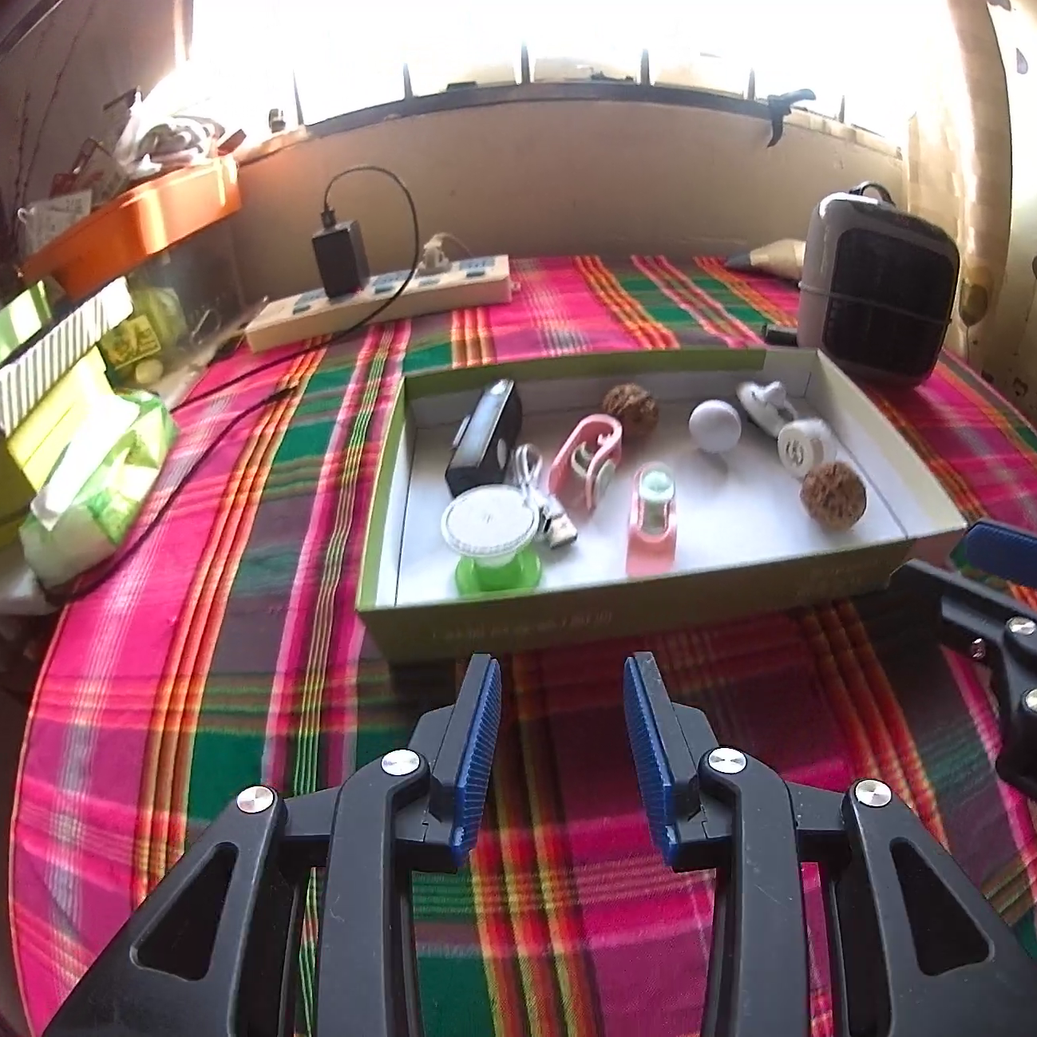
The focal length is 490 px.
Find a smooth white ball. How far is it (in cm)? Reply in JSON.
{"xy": [715, 425], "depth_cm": 22.1}
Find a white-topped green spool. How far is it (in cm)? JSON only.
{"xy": [492, 543], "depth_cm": 15.7}
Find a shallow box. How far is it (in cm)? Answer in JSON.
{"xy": [639, 611], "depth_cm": 15.6}
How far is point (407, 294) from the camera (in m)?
0.36
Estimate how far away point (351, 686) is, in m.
0.16
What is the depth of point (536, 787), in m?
0.14
